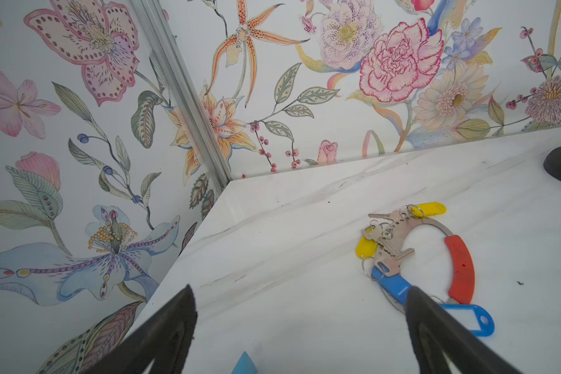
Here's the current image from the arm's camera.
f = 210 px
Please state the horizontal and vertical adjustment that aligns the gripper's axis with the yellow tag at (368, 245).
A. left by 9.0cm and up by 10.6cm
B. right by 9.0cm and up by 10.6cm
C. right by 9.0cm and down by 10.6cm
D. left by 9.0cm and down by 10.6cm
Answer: C
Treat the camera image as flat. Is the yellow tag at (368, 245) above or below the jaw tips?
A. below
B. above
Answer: B
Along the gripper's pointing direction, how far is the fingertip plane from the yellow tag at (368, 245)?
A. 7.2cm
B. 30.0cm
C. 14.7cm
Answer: C
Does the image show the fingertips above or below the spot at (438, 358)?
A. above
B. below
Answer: A
